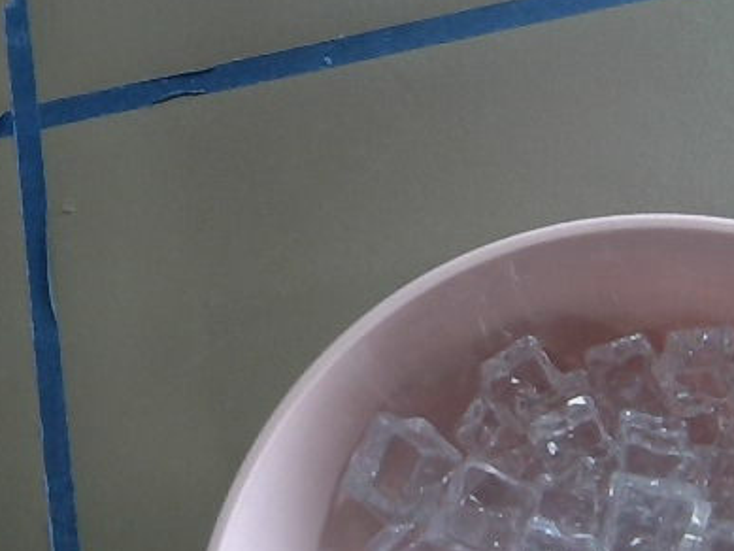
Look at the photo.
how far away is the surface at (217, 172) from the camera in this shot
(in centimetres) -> Around 31 cm.
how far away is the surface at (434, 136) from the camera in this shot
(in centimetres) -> Around 30 cm.
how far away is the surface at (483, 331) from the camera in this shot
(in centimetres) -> Around 24 cm.
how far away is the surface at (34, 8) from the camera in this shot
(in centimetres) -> Around 33 cm.
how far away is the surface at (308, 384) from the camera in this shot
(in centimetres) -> Around 20 cm.
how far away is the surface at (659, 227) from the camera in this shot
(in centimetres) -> Around 19 cm.
